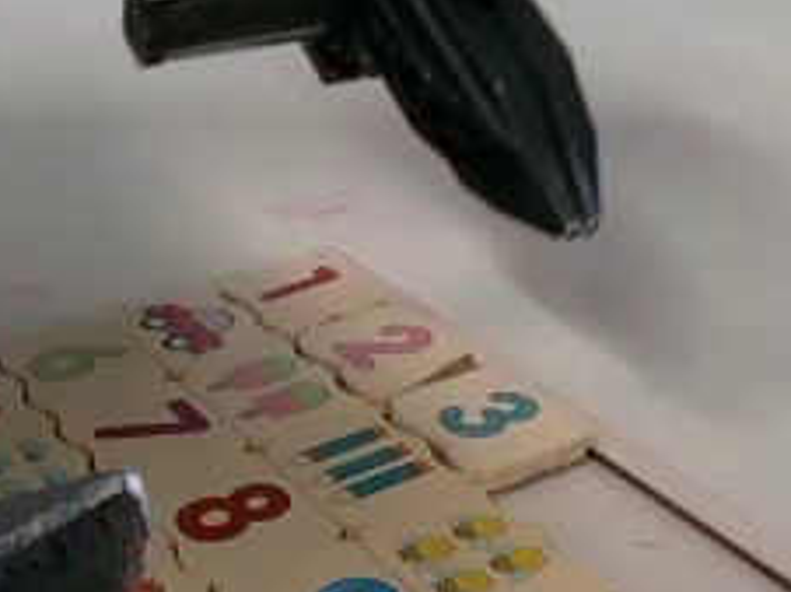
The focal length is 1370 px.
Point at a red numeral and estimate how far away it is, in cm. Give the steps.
Location: (218, 516)
Opposite edges: (181, 529), (293, 499)
Apparent span = √((293 − 181)² + (529 − 499)²) = 116 px
Actual span ≈ 2.1 cm
Depth = focal length × actual span / apparent span = 1370 × 2.1 / 116 = 24.8 cm
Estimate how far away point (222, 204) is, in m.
0.389
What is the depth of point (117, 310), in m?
0.324
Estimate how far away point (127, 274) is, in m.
0.353
